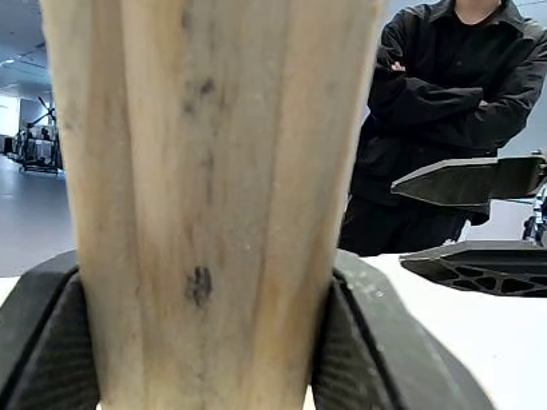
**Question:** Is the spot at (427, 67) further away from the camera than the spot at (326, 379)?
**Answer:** Yes.

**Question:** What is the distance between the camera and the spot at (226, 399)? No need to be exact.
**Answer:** I'd estimate 7 cm.

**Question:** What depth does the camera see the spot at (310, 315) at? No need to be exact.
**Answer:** Estimated at 7 cm.

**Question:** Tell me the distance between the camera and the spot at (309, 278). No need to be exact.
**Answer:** Somewhere near 7 cm.

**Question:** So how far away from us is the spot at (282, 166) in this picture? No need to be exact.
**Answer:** About 6 cm.

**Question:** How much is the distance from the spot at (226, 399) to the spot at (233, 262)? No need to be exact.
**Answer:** It comes to 3 cm.

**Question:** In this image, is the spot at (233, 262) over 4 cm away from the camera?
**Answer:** Yes.

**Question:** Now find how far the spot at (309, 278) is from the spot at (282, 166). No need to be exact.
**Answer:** Approximately 2 cm.

